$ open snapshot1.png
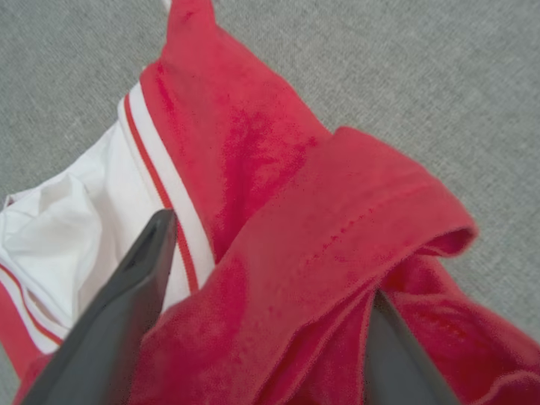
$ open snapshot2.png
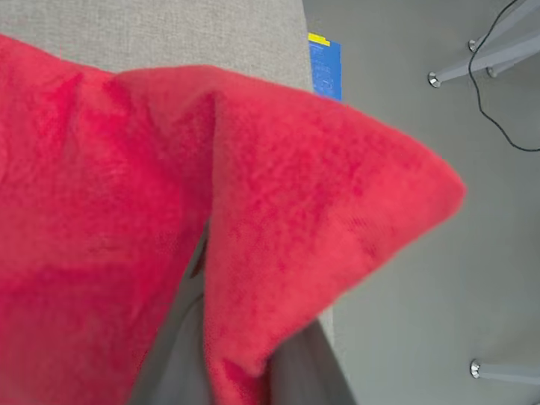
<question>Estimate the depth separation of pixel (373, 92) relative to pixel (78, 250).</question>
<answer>The depth of pixel (373, 92) minus the depth of pixel (78, 250) comes out to 876 mm.</answer>
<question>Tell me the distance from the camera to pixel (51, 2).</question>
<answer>Seen from the camera, pixel (51, 2) lies at a depth of 203 mm.</answer>
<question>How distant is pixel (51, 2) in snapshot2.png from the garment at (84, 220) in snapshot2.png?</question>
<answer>The garment at (84, 220) in snapshot2.png and pixel (51, 2) in snapshot2.png sit about 146 mm from each other.</answer>
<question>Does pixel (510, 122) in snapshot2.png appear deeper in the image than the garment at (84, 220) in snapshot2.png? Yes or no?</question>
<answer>Yes</answer>
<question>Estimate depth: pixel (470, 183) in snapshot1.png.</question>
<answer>The depth at pixel (470, 183) in snapshot1.png is 139 mm.</answer>
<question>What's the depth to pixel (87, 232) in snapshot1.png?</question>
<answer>Seen from the camera, pixel (87, 232) in snapshot1.png lies at a depth of 139 mm.</answer>
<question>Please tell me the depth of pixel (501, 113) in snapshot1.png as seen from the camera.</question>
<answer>Seen from the camera, pixel (501, 113) in snapshot1.png lies at a depth of 142 mm.</answer>
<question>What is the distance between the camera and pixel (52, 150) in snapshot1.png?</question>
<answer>The depth of pixel (52, 150) in snapshot1.png is 167 mm.</answer>
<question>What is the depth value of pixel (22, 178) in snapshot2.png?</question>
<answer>From the lens, pixel (22, 178) in snapshot2.png is about 160 mm away.</answer>
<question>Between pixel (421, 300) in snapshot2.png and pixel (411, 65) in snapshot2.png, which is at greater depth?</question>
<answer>Of pixel (421, 300) in snapshot2.png and pixel (411, 65) in snapshot2.png, the camera is farther from pixel (411, 65) in snapshot2.png.</answer>
